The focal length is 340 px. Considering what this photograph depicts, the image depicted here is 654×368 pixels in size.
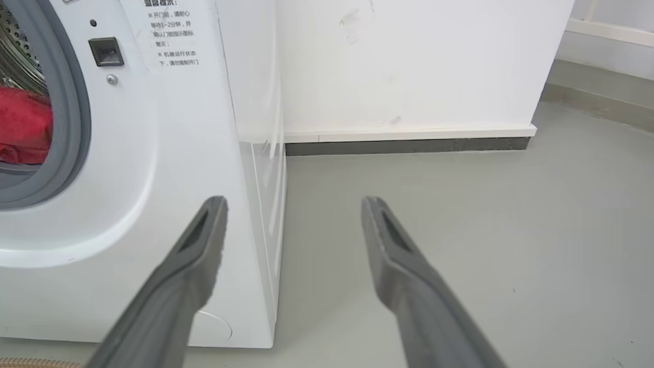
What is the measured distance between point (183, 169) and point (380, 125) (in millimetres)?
731

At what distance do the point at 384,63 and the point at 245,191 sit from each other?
25.62 inches

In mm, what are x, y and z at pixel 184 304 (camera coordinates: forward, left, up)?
(73, 32, -27)

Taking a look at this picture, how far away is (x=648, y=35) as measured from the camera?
1.229 meters

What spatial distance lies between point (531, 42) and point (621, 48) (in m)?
0.730

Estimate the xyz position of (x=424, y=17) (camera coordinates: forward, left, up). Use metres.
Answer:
(0.801, -0.218, 0.379)

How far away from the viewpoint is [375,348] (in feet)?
1.848

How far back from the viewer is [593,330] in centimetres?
59.1

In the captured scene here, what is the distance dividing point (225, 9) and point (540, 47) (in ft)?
2.787

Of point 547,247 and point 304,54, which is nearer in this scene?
point 547,247

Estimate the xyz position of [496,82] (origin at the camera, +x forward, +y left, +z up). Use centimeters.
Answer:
(89.9, -42.1, 25.4)

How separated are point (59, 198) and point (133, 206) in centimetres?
9.5

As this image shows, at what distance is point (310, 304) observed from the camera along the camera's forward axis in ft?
2.059

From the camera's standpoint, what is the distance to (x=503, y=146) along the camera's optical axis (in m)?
1.013

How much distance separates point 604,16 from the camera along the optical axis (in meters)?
1.243

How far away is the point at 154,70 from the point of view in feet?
0.828

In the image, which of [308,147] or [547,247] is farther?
[308,147]

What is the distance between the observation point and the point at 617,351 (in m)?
0.561

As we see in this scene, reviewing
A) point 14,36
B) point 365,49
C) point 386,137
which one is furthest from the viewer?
point 386,137

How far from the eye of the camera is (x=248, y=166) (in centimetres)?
34.5

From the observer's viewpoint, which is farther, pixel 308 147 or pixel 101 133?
pixel 308 147

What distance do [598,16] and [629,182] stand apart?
0.697 metres

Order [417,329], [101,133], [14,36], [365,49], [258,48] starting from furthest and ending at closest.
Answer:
[365,49], [14,36], [258,48], [101,133], [417,329]
